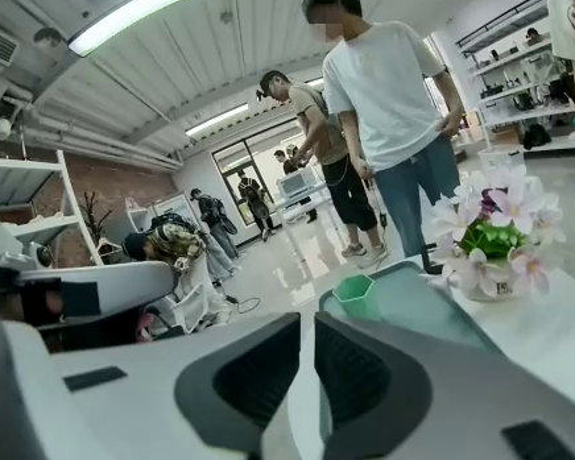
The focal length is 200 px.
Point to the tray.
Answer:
(438, 303)

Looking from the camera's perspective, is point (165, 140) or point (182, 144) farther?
point (182, 144)

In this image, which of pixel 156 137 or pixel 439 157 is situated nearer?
pixel 439 157

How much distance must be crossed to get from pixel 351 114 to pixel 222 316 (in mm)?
2013

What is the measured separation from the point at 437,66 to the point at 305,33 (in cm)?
274.9

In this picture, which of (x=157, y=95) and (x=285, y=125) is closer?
(x=157, y=95)

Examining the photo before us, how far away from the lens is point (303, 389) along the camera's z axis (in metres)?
0.27

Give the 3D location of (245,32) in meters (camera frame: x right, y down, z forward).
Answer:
(-0.555, -2.380, 1.753)

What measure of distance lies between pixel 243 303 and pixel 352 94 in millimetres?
2164

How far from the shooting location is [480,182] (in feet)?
0.66

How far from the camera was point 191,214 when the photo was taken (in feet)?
8.20

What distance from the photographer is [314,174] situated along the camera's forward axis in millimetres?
2366

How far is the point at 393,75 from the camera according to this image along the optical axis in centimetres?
53.0

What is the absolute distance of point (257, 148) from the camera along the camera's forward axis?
456.6 centimetres

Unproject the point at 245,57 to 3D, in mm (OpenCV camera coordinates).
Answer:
(-637, -2442, 2240)

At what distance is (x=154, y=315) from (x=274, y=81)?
76.51 inches

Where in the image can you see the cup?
(354,295)

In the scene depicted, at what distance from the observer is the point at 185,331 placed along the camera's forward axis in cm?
128.0

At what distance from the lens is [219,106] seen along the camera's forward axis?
10.422 feet
